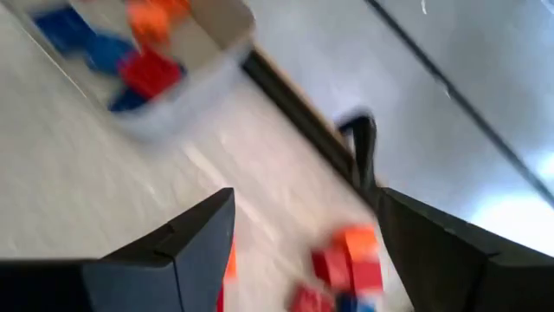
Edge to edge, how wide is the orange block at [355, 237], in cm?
Around 3.6 cm across.
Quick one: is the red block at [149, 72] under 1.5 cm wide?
no
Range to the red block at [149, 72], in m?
The red block at [149, 72] sits about 0.220 m away.
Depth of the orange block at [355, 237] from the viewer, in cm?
Around 25.8 cm.
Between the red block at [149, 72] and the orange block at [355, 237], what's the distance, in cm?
Around 22.6 cm.
